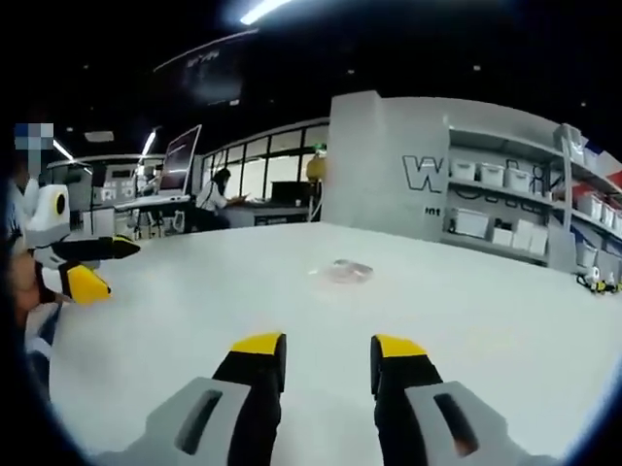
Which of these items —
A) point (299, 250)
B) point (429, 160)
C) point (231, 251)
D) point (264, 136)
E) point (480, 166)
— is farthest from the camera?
point (264, 136)

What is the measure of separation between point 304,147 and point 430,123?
99.55 inches

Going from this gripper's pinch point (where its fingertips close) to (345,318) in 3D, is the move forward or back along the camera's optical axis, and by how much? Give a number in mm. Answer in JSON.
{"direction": "forward", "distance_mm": 118}

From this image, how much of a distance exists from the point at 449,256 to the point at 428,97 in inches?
110.85

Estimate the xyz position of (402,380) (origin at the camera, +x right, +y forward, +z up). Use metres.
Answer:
(0.031, 0.061, -0.052)

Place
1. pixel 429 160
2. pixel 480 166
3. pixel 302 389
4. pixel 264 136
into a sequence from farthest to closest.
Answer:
pixel 264 136 → pixel 429 160 → pixel 480 166 → pixel 302 389

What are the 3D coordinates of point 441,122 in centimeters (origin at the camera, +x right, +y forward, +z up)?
(163.6, 211.5, 164.3)

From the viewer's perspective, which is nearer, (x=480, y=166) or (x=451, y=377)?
(x=451, y=377)

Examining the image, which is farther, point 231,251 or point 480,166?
point 480,166

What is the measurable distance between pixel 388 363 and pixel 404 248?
2.311ft

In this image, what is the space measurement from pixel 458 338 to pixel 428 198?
259.5cm

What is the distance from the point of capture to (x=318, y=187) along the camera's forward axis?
280.4 cm

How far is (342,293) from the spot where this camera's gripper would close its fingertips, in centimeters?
19.3

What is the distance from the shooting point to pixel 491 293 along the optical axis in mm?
319

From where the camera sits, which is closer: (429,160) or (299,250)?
(299,250)

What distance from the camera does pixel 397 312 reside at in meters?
0.266

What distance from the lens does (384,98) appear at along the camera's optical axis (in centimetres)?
243.9

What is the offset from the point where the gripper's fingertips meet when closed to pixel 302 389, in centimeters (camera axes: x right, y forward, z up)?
(-2.7, 0.3, -6.1)

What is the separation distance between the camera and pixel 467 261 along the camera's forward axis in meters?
0.585

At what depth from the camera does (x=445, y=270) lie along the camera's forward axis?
0.474 meters

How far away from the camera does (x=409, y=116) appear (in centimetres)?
232.2

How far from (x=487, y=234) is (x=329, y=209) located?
216.1 cm

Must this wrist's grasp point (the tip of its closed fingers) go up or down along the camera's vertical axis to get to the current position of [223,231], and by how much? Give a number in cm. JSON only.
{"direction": "up", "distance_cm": 9.7}

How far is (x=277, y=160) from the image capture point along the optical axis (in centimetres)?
429.7

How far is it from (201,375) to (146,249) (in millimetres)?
485

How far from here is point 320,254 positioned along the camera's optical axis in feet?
1.762

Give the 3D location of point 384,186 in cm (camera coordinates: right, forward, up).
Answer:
(84.3, 264.2, 75.5)
